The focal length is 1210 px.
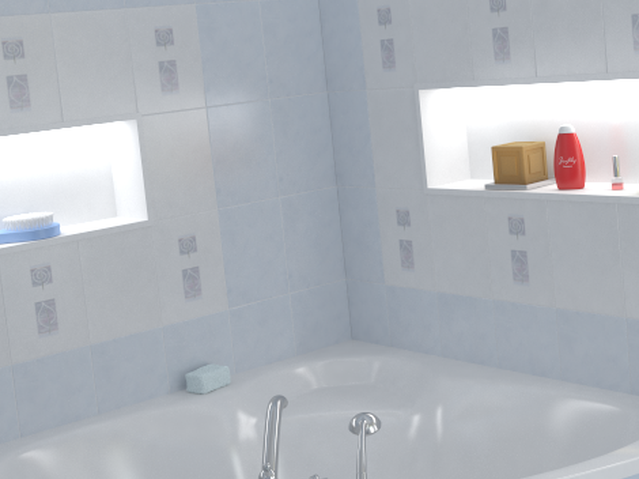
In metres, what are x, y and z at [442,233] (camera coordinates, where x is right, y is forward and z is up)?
(0.39, 3.86, 0.02)

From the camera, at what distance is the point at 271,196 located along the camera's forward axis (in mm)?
4072

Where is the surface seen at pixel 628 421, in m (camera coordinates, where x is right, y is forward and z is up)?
(0.83, 3.26, -0.49)

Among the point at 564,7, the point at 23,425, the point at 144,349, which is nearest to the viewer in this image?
the point at 564,7

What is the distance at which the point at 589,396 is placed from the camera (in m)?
3.41

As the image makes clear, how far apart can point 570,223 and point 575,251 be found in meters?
0.08

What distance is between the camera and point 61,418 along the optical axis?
12.0 ft

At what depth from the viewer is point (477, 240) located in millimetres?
3739

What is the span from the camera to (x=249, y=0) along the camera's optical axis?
397 cm

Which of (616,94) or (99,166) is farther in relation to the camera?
(99,166)

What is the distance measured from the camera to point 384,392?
395 cm

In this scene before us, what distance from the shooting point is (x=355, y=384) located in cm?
407

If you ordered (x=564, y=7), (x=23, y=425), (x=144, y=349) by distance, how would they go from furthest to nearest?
(x=144, y=349), (x=23, y=425), (x=564, y=7)

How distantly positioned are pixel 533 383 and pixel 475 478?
0.33 metres

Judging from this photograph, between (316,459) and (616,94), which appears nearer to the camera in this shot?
(616,94)

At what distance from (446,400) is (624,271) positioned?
704 mm

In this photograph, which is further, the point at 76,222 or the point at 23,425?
the point at 76,222

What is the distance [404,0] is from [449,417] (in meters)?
1.31

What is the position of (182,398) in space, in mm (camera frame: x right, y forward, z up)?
(-426, 3812, -493)

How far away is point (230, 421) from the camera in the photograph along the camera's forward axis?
12.3 ft

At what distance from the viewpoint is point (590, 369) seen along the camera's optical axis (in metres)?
3.47

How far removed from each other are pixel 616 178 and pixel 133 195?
1.49 metres

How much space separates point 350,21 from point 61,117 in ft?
3.43
